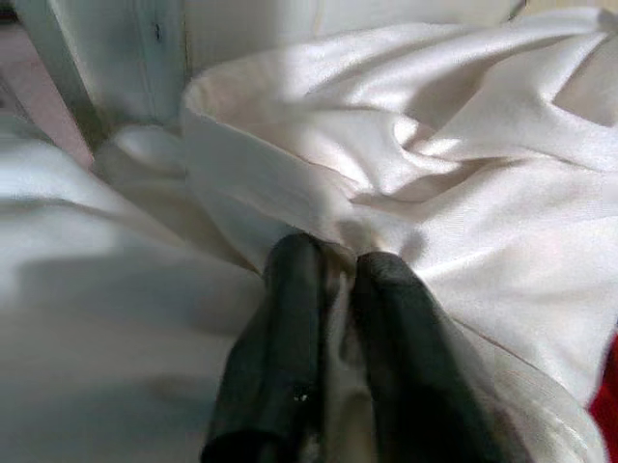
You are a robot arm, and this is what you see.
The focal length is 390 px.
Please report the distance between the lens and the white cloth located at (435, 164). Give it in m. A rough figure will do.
0.11 m.
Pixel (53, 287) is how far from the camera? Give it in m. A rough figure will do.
0.09 m.
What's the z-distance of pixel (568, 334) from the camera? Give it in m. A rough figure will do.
0.11 m.
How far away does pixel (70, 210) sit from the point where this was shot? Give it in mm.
94 mm.
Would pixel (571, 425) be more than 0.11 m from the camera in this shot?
No.
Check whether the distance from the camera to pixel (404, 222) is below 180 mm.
Yes.
